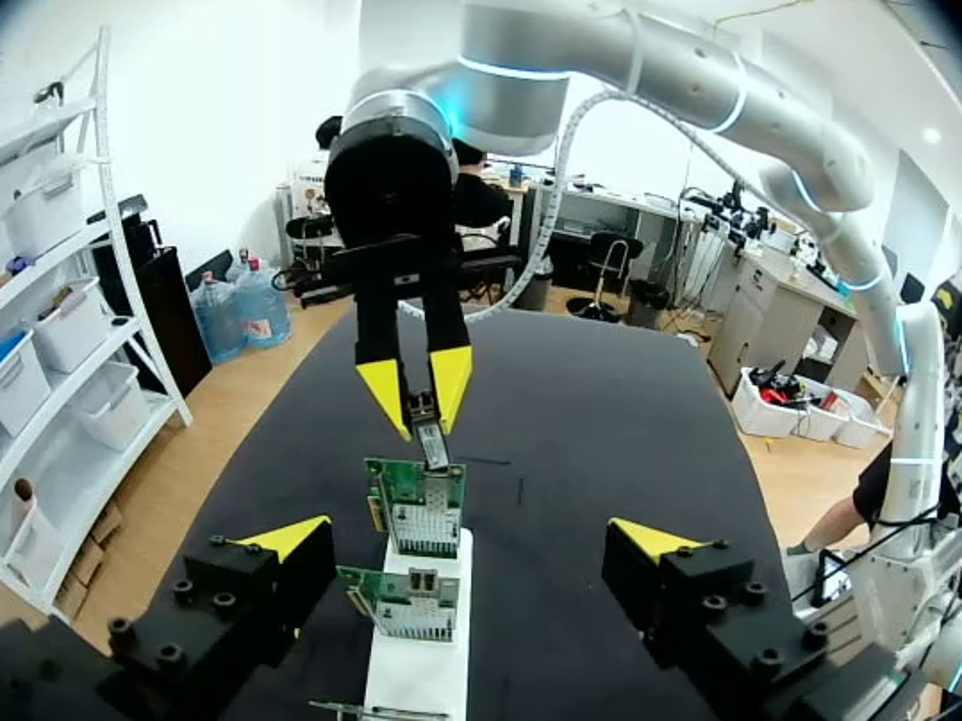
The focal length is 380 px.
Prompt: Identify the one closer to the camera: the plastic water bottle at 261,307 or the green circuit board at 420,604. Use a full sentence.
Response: For the plastic water bottle at 261,307 versus the green circuit board at 420,604, closer to the camera is the green circuit board.

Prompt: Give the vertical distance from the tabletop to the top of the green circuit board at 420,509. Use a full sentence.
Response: The top of the green circuit board at 420,509 is 14.2 cm above the tabletop.

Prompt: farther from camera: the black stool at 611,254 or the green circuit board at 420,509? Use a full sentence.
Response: Seen from the camera, of the black stool at 611,254 and the green circuit board at 420,509 the further one is the black stool.

